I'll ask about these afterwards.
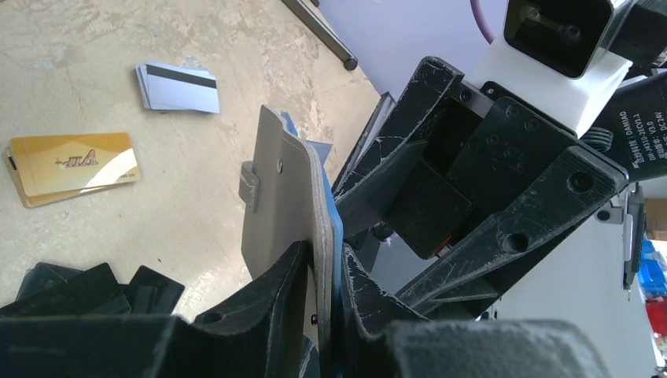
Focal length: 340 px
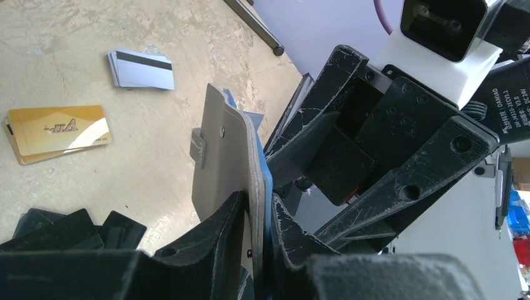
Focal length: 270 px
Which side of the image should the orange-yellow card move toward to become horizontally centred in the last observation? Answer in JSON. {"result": "right"}
